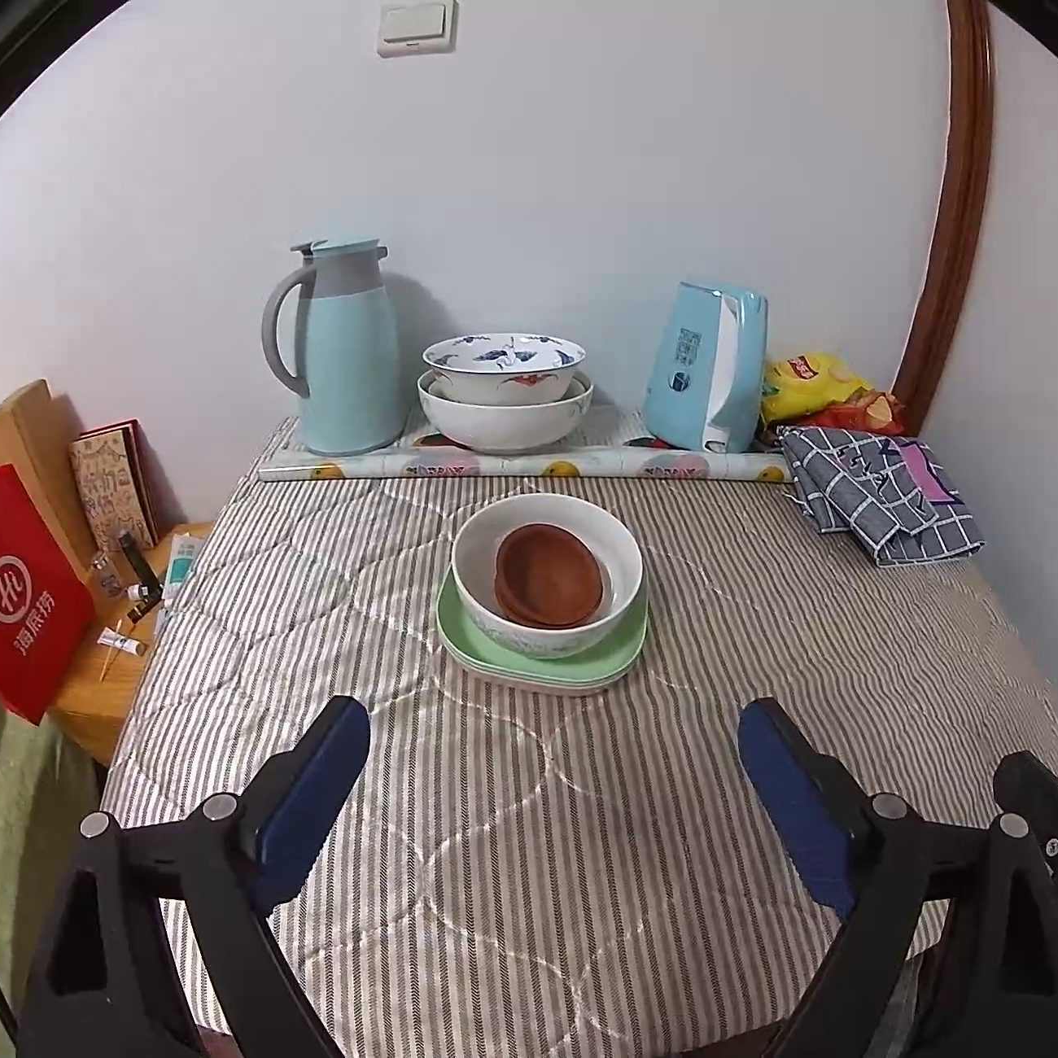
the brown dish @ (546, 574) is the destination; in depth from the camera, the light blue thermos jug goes closer
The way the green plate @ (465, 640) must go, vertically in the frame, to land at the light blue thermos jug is up.
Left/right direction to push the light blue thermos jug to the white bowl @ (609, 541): right.
